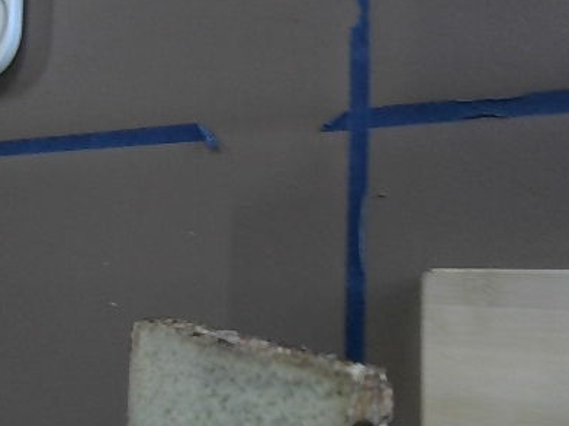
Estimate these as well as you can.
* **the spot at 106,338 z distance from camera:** 15 inches.
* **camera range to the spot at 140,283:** 15 inches.
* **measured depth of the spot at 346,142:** 13 inches.
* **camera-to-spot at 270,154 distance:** 14 inches.
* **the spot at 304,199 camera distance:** 13 inches.
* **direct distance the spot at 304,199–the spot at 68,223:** 6 inches.
